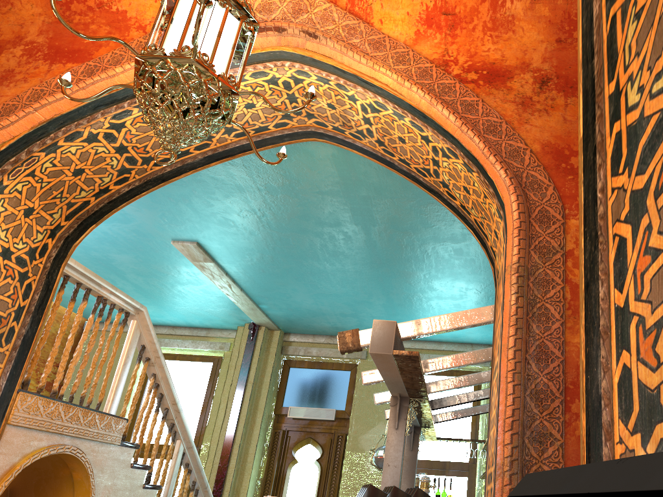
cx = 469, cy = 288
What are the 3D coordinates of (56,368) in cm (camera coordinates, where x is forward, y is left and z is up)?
(1051, 776, -154)

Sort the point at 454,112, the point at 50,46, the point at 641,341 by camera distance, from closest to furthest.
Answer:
the point at 641,341, the point at 454,112, the point at 50,46

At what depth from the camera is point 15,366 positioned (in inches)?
163

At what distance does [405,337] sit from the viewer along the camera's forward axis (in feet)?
14.7

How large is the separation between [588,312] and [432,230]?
19.0 ft

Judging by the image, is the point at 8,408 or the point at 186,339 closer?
the point at 8,408

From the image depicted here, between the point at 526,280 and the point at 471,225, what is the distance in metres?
1.45

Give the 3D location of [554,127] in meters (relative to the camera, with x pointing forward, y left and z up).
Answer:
(3.77, -0.60, 1.10)

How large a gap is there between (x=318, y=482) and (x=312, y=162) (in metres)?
7.06

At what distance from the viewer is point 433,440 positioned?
355 inches

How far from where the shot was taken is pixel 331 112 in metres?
4.60

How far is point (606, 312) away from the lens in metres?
0.89

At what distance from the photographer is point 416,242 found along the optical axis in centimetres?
704

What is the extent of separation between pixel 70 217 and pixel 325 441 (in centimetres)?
724

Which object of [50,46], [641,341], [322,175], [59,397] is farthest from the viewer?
[322,175]

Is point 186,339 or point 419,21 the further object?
point 186,339

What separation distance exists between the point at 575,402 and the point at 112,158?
13.2ft

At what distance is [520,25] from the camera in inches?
156

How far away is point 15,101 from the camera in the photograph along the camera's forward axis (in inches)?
148

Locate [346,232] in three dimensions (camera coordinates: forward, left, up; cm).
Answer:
(690, 148, 69)

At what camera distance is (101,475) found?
17.3 feet

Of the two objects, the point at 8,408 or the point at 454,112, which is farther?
the point at 8,408

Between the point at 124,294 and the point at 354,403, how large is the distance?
5.92 m
